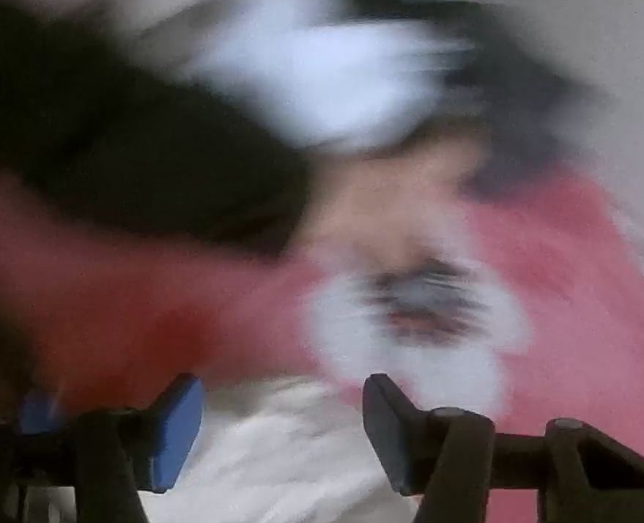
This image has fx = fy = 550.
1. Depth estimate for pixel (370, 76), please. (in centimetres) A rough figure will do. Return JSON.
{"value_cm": 51}
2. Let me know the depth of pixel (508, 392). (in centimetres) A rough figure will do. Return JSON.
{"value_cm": 41}
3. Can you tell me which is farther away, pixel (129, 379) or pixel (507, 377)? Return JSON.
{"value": "pixel (507, 377)"}
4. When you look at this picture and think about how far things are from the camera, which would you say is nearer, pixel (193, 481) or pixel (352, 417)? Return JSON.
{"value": "pixel (193, 481)"}
